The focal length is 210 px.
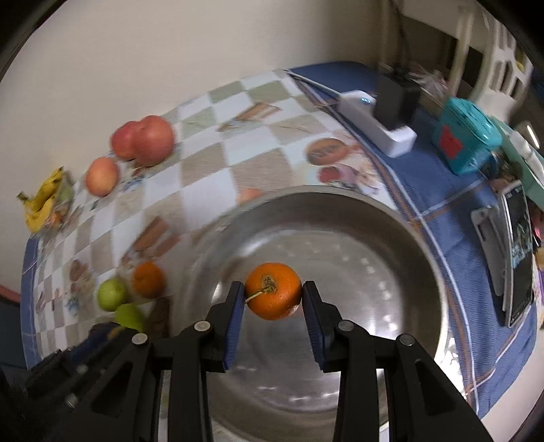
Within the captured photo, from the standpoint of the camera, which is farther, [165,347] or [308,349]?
[308,349]

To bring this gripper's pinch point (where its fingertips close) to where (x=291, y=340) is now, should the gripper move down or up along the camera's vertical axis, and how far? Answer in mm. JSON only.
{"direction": "down", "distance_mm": 57}

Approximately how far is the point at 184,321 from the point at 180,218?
0.12 meters

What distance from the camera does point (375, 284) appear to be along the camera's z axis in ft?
0.55

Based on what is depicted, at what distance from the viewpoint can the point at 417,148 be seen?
0.704 feet

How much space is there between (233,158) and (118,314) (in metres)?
0.22

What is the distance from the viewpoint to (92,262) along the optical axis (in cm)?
23.7

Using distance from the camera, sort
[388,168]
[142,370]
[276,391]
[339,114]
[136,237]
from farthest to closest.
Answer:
[339,114] > [136,237] > [388,168] > [276,391] > [142,370]

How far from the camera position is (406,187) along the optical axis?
0.621 ft

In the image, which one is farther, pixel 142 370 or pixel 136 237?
pixel 136 237

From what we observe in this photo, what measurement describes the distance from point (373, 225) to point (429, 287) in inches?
3.02

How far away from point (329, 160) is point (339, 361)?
20.3 cm

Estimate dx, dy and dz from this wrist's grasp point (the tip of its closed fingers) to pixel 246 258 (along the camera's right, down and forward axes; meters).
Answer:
(-0.025, -0.013, 0.068)

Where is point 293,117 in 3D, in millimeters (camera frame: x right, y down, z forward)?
(32, -166, 265)

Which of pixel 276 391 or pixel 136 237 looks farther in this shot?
pixel 136 237

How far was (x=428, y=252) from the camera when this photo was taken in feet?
0.45

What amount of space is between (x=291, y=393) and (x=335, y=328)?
0.407 feet

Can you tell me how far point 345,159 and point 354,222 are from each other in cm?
7.9

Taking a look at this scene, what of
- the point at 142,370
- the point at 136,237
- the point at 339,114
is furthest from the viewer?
the point at 339,114

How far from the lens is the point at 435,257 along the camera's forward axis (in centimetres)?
15.7

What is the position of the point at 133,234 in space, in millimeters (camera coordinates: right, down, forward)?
(-183, 0, 234)

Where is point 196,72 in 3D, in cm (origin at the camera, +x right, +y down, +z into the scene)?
(-14.6, -31.6, 29.9)

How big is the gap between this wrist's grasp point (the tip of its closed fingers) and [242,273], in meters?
0.07

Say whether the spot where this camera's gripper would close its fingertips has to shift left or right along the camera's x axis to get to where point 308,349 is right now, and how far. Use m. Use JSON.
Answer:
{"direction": "right", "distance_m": 0.031}

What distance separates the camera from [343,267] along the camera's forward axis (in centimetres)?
18.1

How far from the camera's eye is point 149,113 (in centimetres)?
33.3

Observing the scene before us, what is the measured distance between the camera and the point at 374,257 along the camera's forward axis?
0.575 feet
